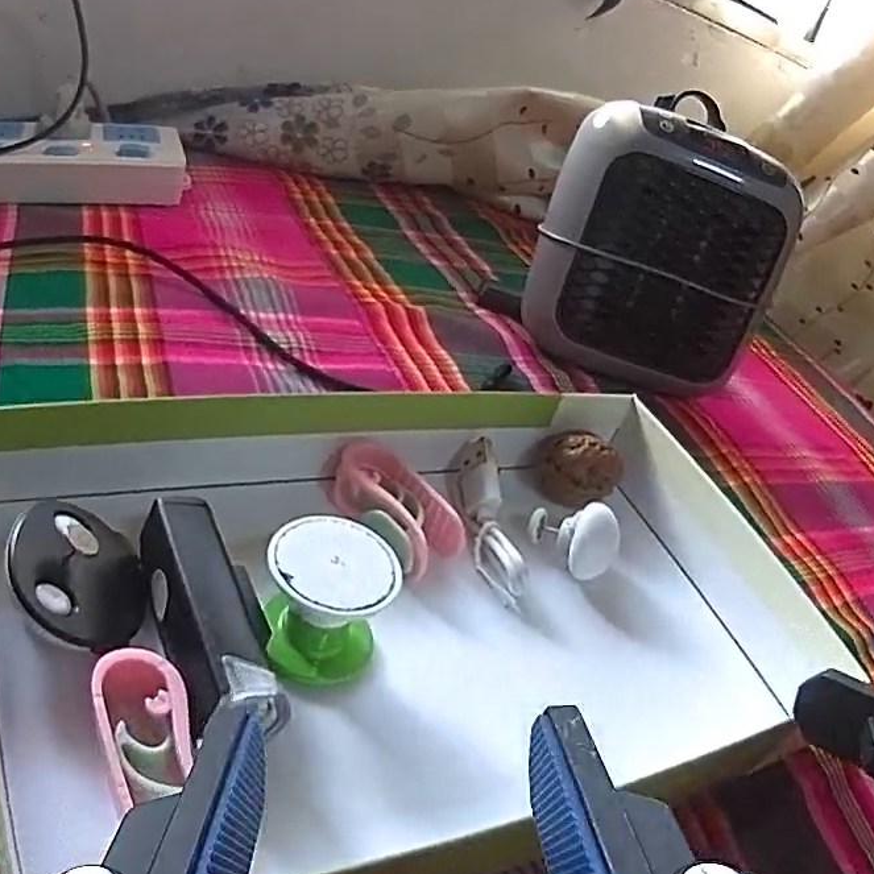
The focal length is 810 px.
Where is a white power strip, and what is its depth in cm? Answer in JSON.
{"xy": [112, 165], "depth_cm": 38.4}
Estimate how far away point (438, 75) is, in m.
0.53
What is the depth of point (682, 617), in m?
0.27
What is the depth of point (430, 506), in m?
0.26
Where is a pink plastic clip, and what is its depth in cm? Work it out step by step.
Location: (376, 480)
Endpoints: (339, 451), (444, 555)
Apparent span = sqrt((444 - 339)^2 + (555 - 451)^2) = 148 px
Real span: about 4.7 cm
Distance from the camera = focal length * real span / apparent span = 810 * 4.7 / 148 = 25.7 cm
